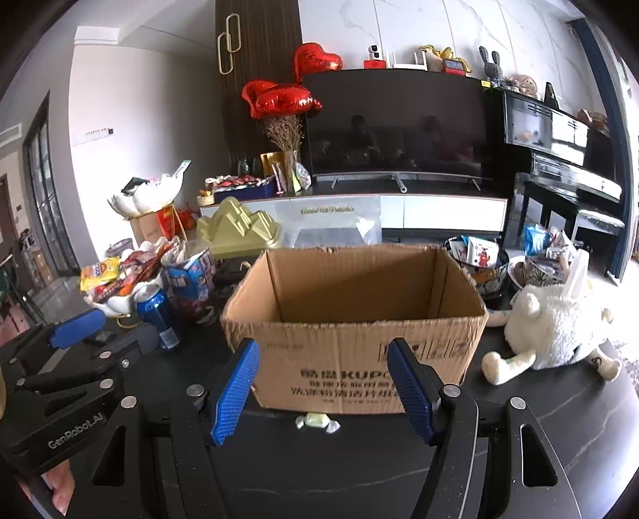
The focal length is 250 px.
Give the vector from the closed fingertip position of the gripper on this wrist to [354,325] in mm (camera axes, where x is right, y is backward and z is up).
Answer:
(22, -52, -1)

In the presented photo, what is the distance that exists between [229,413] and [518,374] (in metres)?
0.363

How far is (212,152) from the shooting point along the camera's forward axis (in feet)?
9.575

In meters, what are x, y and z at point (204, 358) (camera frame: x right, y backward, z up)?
(-0.196, -0.355, -0.138)

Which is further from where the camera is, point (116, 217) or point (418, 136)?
point (116, 217)

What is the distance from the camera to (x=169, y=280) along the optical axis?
0.374 metres

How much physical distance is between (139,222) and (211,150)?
5.627 feet

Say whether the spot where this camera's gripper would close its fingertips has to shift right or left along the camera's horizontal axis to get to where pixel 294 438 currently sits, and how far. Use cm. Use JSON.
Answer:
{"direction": "left", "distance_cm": 3.4}

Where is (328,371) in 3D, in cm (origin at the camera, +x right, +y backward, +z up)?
(0.5, -21.2, -8.8)

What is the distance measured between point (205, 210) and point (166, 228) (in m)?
1.046

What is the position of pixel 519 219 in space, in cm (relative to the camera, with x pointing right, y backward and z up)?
(162.3, -152.0, 45.6)

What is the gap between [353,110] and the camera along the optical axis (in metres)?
1.266

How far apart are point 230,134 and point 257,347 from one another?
189.4 cm

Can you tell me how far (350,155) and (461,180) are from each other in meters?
0.764

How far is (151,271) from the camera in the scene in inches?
15.51

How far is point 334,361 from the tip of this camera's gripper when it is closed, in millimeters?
84

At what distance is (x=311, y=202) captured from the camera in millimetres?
444

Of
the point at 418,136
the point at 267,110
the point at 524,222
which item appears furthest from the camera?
the point at 524,222

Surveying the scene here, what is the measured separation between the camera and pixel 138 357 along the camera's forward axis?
4.14 inches

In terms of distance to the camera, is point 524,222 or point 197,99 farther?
point 197,99

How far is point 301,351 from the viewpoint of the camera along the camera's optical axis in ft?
0.662

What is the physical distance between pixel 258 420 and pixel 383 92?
163.6 cm

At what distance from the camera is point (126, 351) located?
0.097m

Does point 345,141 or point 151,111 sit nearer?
point 345,141

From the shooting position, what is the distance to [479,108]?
1.070 metres

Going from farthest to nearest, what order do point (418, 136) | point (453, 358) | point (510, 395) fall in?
point (418, 136), point (510, 395), point (453, 358)

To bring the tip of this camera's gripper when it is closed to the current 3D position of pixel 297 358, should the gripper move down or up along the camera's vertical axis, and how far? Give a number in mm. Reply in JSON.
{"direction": "down", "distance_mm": 37}
